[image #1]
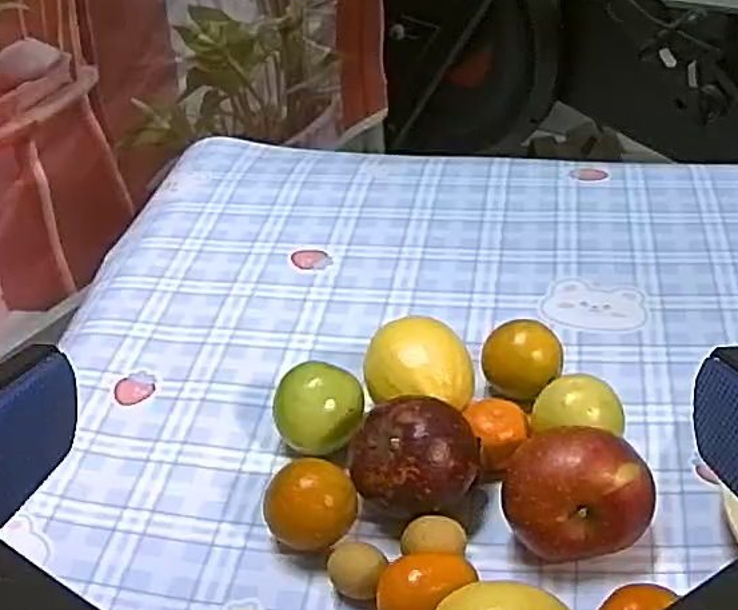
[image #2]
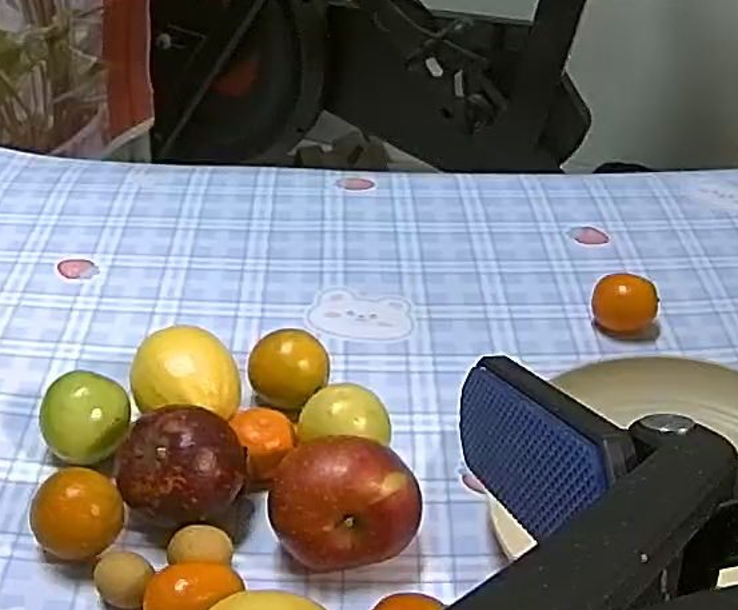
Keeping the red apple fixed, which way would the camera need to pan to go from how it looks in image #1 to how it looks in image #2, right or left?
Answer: right
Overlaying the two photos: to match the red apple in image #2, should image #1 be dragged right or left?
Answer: left
